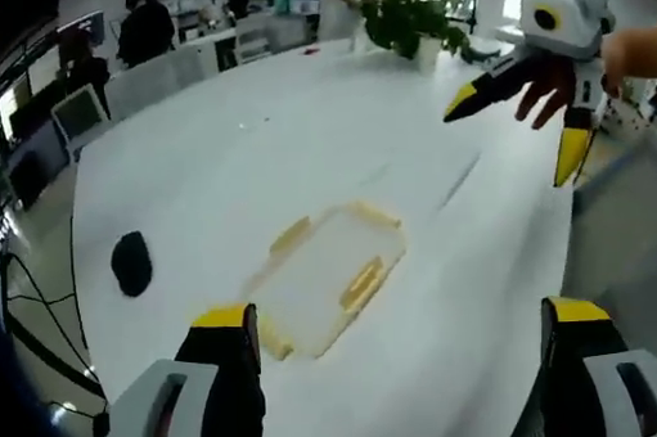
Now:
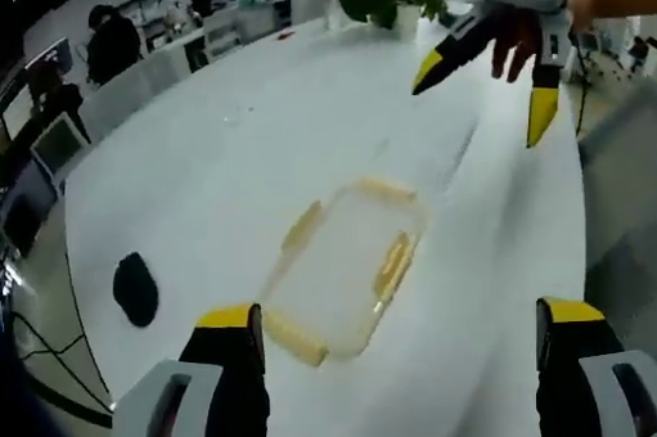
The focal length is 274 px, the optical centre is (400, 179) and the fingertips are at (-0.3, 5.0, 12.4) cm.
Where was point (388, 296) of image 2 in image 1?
[355, 311]
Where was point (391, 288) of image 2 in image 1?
[358, 304]
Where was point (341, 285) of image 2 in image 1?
[315, 295]
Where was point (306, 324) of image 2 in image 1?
[279, 323]
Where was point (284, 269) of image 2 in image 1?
[269, 272]
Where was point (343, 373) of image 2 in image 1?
[306, 371]
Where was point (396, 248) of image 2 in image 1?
[368, 270]
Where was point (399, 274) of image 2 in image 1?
[368, 293]
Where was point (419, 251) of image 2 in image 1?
[393, 275]
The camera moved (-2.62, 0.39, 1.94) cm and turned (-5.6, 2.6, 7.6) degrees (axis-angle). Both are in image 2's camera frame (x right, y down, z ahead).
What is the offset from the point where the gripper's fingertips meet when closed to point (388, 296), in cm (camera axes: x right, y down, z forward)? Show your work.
Match in image 1: (355, 311)
Lens distortion: too large to triangulate
Estimated depth ≈ 21.6 cm
Right of the camera ≈ -1.0 cm
Down from the camera ≈ 9.9 cm
Offset = (right, down, depth) − fingertips = (-1.0, 9.9, 21.6) − (-0.3, 5.0, 12.4) = (-0.7, 4.9, 9.2) cm
If I closed now, would that point be between the fingertips? no
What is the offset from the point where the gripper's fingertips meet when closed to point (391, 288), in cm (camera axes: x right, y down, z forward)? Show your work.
Match in image 1: (358, 304)
Lens distortion: small
Corrected for the turn = (358, 304) rotated by (5.6, -2.6, -7.6) degrees = (362, 279)
Shift in x = 362 − 391 = -29 px
Pixels from centre = 362 − 400 = -38 px
Depth = (focal length × move right − pixels from centre × move ahead) / shift = (274 × (-2.62) − (-38) × 1.94) / (-29) = (-717.88 − (-73.72)) / (-29) = -644.16 / (-29) = 22.2 cm
Right of the camera ≈ -0.8 cm
Down from the camera ≈ 9.4 cm
Offset = (right, down, depth) − fingertips = (-0.8, 9.4, 22.2) − (-0.3, 5.0, 12.4) = (-0.5, 4.4, 9.8) cm
If I closed now, would that point be between the fingertips? no
